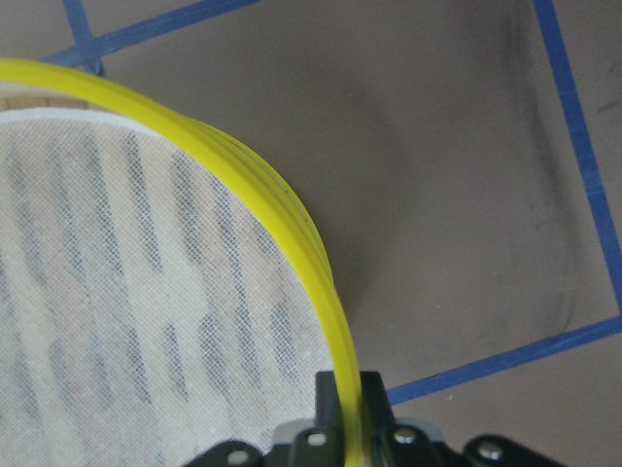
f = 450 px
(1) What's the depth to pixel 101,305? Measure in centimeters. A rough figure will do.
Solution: Approximately 17 centimeters.
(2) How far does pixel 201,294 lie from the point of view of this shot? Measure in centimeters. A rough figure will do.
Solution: Approximately 16 centimeters.
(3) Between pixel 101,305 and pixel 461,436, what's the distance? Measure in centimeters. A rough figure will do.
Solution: Approximately 21 centimeters.
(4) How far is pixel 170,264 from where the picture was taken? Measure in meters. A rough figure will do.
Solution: Approximately 0.16 meters.
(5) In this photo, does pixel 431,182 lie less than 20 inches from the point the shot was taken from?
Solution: Yes.
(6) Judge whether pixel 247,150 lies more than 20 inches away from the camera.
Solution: No.
